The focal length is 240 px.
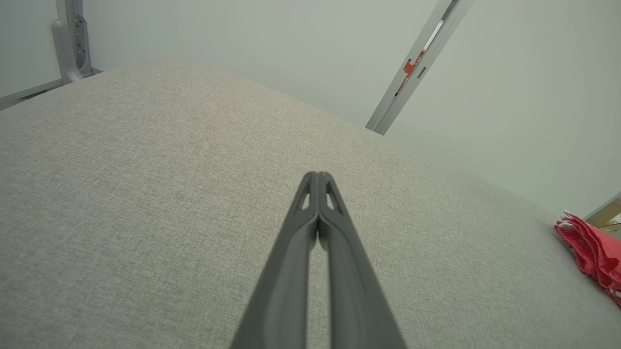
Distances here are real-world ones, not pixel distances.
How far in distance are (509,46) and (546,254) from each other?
0.576m

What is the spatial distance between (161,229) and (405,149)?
1.415 ft

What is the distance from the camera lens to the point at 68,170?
0.612ft

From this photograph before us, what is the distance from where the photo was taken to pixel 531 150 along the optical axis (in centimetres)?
79.3

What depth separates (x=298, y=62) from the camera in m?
0.721

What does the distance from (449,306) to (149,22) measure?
3.202 ft

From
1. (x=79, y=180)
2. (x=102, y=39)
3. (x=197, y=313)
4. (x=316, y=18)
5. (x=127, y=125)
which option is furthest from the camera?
(x=102, y=39)

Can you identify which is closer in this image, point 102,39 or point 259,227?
point 259,227

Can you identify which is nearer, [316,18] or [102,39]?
[316,18]

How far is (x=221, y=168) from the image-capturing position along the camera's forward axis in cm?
24.4

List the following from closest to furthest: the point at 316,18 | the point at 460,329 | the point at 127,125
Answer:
the point at 460,329 < the point at 127,125 < the point at 316,18

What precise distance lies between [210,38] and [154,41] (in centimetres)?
19.1

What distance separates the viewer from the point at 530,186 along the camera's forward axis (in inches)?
34.34

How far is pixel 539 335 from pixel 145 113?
50.4cm

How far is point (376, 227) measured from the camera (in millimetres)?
261

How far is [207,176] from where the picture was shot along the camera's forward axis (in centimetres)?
23.0

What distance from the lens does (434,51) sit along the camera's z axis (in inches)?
26.23

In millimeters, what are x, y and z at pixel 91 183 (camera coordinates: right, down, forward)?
(-178, 14, 186)

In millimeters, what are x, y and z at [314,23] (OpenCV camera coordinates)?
(13, -404, 660)

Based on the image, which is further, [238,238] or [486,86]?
[486,86]

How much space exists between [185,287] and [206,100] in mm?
257

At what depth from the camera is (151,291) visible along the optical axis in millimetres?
152

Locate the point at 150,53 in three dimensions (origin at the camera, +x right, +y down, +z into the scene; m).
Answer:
(-0.521, -0.369, 0.751)
